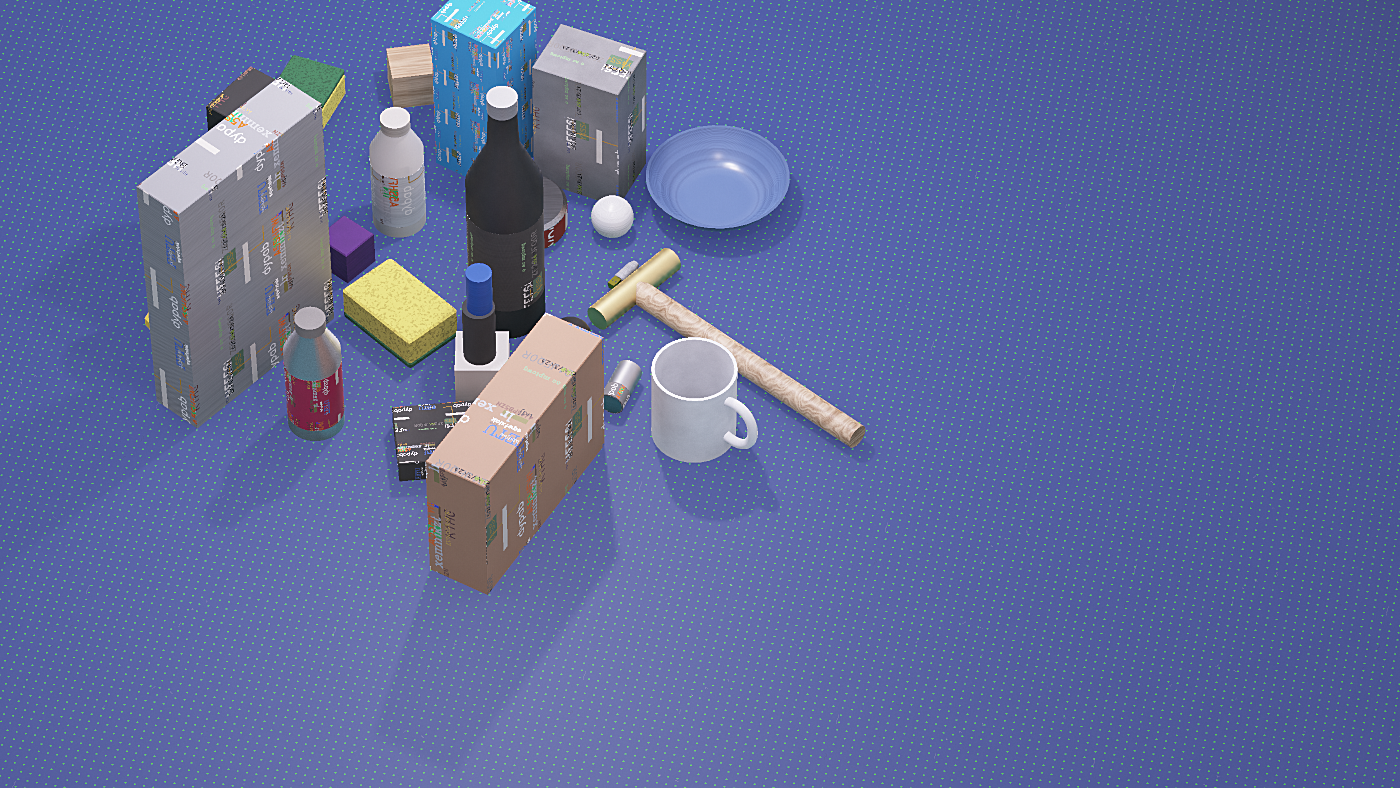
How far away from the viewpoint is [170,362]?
212.32 inches

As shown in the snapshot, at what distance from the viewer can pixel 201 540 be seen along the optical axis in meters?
5.340

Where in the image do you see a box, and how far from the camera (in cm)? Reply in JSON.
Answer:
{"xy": [235, 249], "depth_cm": 532.2}

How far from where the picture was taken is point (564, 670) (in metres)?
5.236

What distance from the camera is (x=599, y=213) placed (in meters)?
5.587

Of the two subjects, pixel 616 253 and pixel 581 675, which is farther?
pixel 616 253

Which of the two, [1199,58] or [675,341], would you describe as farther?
[1199,58]

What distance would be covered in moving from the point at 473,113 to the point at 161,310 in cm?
43.1

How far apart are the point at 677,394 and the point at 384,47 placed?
1.919 feet

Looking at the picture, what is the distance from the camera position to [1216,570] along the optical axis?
209.68 inches

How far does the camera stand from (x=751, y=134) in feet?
18.588

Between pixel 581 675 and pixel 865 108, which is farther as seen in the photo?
pixel 865 108

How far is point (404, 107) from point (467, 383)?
422mm

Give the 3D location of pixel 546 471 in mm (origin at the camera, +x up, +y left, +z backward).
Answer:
(-74, 147, -5310)

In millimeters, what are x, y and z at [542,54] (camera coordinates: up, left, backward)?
(340, 158, -5559)

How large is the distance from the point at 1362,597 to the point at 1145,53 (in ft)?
2.486

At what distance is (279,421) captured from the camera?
17.859ft

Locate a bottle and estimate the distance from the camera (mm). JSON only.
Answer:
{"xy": [397, 176], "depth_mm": 5546}

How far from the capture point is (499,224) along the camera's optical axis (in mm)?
5398
